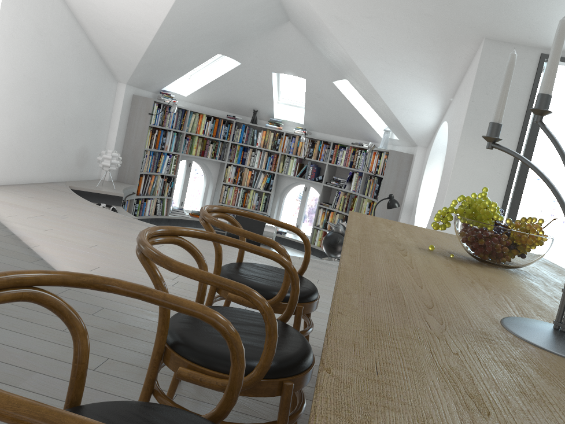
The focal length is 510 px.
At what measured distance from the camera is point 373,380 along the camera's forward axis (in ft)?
2.17

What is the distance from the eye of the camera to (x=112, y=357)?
230 centimetres

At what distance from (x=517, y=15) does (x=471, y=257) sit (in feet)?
10.5

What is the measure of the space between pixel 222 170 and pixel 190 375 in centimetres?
815

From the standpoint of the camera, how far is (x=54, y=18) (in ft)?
19.0

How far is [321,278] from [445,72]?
2582 millimetres

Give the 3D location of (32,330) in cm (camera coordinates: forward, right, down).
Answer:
(239, -115, 54)

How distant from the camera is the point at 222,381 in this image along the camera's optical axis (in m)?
1.35

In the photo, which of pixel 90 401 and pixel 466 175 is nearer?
pixel 90 401

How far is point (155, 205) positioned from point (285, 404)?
761 cm

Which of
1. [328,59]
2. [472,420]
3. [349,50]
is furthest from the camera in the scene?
[328,59]

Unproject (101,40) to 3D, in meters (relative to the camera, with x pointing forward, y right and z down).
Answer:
(6.55, -2.33, -2.20)

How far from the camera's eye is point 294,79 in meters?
22.2

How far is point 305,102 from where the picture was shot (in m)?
8.84

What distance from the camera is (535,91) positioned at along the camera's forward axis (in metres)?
4.65

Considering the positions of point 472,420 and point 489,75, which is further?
point 489,75

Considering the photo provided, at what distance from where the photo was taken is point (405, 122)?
652cm

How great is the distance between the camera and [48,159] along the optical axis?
250 inches

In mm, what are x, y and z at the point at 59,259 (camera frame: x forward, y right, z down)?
(3498, -1511, 320)

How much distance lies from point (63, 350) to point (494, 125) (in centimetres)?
196

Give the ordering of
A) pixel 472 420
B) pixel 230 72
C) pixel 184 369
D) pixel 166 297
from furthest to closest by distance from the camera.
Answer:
pixel 230 72
pixel 184 369
pixel 166 297
pixel 472 420

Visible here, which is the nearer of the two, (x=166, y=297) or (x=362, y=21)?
(x=166, y=297)

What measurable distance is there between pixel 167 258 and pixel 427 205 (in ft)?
19.1
